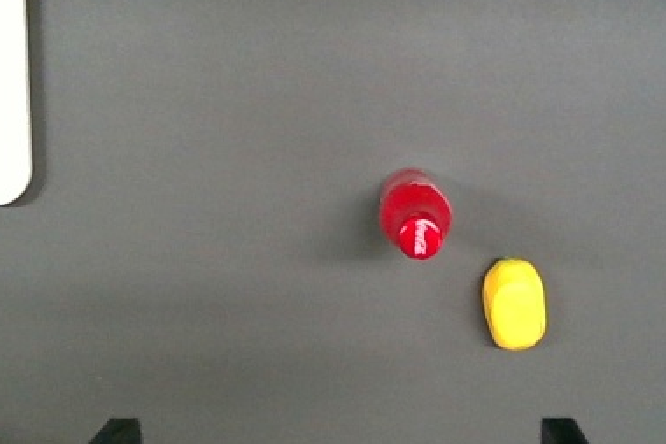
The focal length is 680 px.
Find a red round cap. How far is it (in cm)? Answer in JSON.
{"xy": [421, 237], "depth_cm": 41.2}
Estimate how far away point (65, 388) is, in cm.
62.3
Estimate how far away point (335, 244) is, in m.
0.603
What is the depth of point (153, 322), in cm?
61.3
